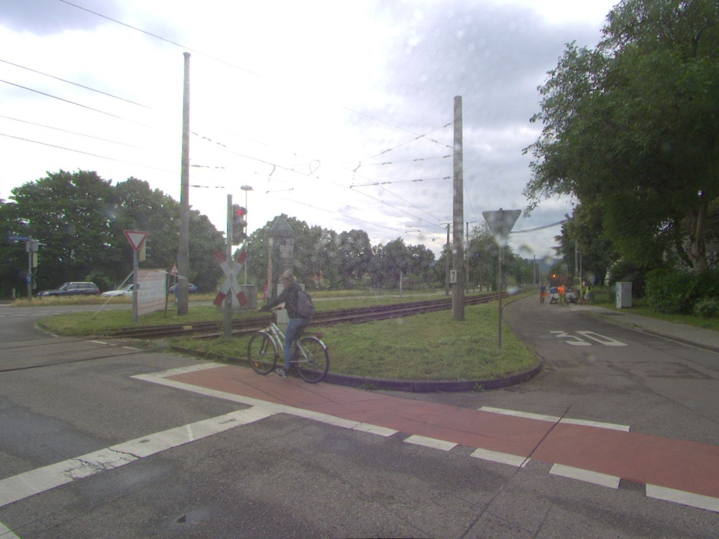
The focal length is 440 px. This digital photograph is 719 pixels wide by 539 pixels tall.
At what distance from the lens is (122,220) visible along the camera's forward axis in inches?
2033

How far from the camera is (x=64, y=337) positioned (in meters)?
12.9

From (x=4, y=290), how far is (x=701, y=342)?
6191 centimetres

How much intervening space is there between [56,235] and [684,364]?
2116 inches

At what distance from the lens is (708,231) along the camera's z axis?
2286cm

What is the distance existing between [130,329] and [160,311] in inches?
194

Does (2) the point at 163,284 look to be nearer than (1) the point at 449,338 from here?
No

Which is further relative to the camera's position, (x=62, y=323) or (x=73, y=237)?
(x=73, y=237)

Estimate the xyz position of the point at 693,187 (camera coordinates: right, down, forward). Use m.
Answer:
(13.83, -3.27, 17.52)

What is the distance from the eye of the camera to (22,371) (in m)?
7.74

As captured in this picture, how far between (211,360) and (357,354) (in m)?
2.90

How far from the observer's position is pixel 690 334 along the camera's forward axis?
12922 millimetres

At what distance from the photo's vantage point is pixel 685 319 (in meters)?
17.0

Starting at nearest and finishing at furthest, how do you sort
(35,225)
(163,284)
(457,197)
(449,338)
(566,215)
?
(449,338)
(457,197)
(163,284)
(35,225)
(566,215)

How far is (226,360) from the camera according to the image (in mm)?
8772

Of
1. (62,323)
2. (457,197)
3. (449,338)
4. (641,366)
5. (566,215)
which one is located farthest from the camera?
(566,215)

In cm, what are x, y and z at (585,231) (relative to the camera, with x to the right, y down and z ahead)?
(2156, -342, 4090)

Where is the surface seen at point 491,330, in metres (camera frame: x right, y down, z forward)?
(4.13, 1.83, 13.49)

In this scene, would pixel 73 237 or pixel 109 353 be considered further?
pixel 73 237

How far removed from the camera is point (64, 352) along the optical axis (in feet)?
32.7

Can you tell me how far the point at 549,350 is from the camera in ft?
35.2

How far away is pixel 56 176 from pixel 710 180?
58796 mm

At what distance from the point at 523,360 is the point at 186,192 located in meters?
16.1
